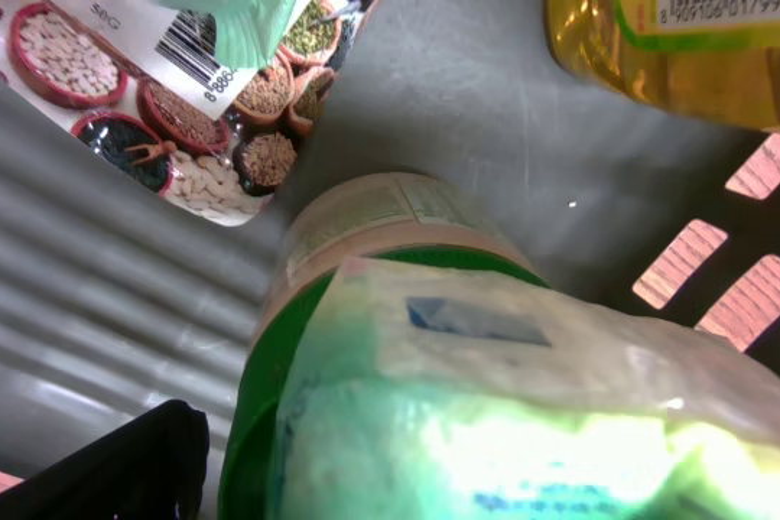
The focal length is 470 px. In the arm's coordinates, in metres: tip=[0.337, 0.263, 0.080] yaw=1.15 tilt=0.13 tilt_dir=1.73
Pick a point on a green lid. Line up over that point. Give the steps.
Green lid: pixel (243, 478)
Going straight down, the gripper lands at: (368, 297)
Offset right in the image ~ -0.022 m
Offset up in the image ~ 0.017 m (measured in the arm's xy plane; from this camera angle, the point appears below the landing spot)
Image right, in the arm's axes = (cos(yaw), sin(yaw)) = (cos(1.15), sin(1.15)) = (0.408, 0.913)
Image up, in the arm's axes = (-sin(yaw), cos(yaw)) = (-0.913, 0.408)
Move = offset right * image right + offset up * image up = -0.022 * (0.408, 0.913) + 0.017 * (-0.913, 0.408) = (-0.024, -0.013) m
Target = tip + move = (0.337, 0.263) + (-0.024, -0.013) = (0.313, 0.250) m
Length of the move = sqrt((-0.024)**2 + (-0.013)**2) = 0.027 m
Already lined up (within 0.02 m)? 0.027 >= 0.02, so no
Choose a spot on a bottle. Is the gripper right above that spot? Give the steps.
Bottle: pixel (738, 62)
Going straight down, the gripper lands at: (368, 297)
Offset right in the image ~ 0.054 m
Offset up in the image ~ 0.069 m
Image right, in the arm's axes = (cos(yaw), sin(yaw)) = (cos(1.15), sin(1.15)) = (0.408, 0.913)
Image up, in the arm's axes = (-sin(yaw), cos(yaw)) = (-0.913, 0.408)
Move = offset right * image right + offset up * image up = 0.054 * (0.408, 0.913) + 0.069 * (-0.913, 0.408) = (-0.041, 0.077) m
Target = tip + move = (0.337, 0.263) + (-0.041, 0.077) = (0.296, 0.340) m
Length of the move = sqrt((-0.041)**2 + 0.077**2) = 0.087 m
Lined up (within 0.02 m)? 0.087 >= 0.02, so no
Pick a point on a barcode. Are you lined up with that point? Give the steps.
Barcode: pixel (185, 44)
Going straight down, the gripper lands at: (368, 297)
Offset right in the image ~ -0.037 m
Offset up in the image ~ 0.071 m
Image right, in the arm's axes = (cos(yaw), sin(yaw)) = (cos(1.15), sin(1.15)) = (0.408, 0.913)
Image up, in the arm's axes = (-sin(yaw), cos(yaw)) = (-0.913, 0.408)
Move = offset right * image right + offset up * image up = -0.037 * (0.408, 0.913) + 0.071 * (-0.913, 0.408) = (-0.080, -0.005) m
Target = tip + move = (0.337, 0.263) + (-0.080, -0.005) = (0.257, 0.258) m
Length of the move = sqrt((-0.080)**2 + (-0.005)**2) = 0.080 m
Lined up (within 0.02 m)? 0.080 >= 0.02, so no
